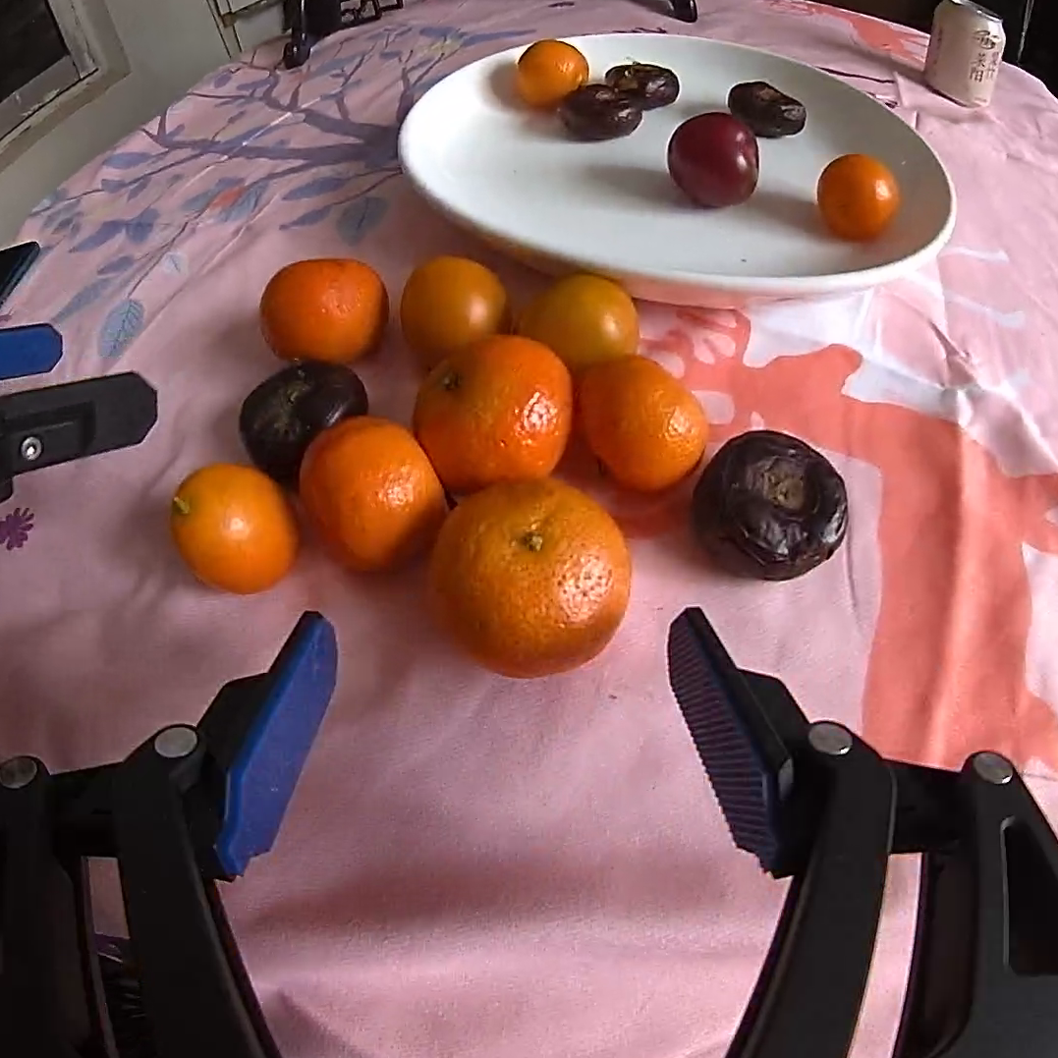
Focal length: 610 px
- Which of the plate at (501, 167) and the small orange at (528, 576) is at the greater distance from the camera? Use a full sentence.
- Between the plate at (501, 167) and the small orange at (528, 576), the object deeper in the scene is the plate.
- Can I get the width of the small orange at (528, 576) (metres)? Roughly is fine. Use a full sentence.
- The width across the small orange at (528, 576) works out to 0.04 metres.
